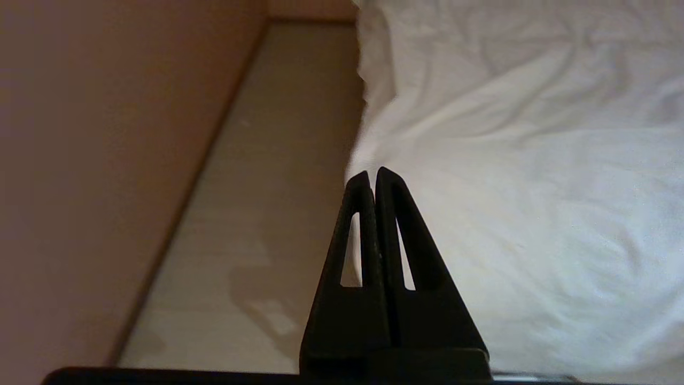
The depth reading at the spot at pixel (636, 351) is 54.7 cm.
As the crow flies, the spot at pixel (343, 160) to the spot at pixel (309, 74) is 66.3 cm.
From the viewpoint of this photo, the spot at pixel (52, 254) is 67.0 cm away.
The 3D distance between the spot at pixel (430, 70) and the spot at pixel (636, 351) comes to 59.6 cm.
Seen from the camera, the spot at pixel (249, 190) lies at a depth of 126.8 cm.
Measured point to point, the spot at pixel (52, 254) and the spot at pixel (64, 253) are 2.9 cm apart.
